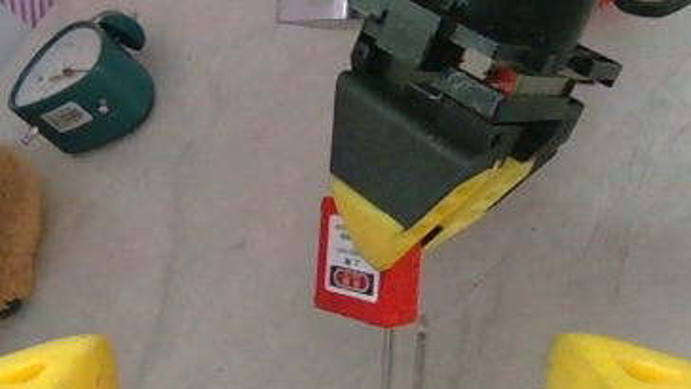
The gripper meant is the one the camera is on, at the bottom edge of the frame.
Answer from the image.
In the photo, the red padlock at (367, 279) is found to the right of the gripper.
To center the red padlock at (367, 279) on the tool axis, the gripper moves 1.6 centimetres to the right and 11.5 centimetres down.
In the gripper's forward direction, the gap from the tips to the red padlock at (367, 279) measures 15.4 centimetres.
